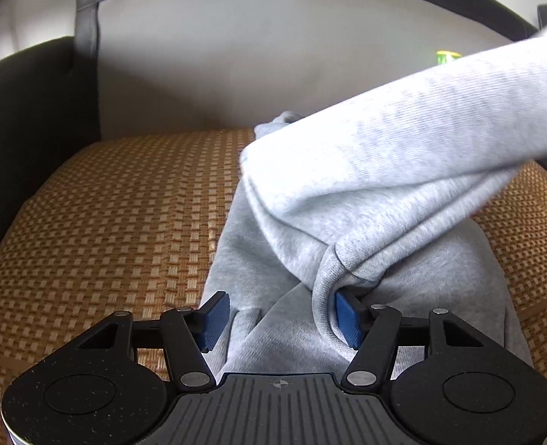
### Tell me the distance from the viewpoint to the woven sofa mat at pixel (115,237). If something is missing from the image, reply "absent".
26.4cm

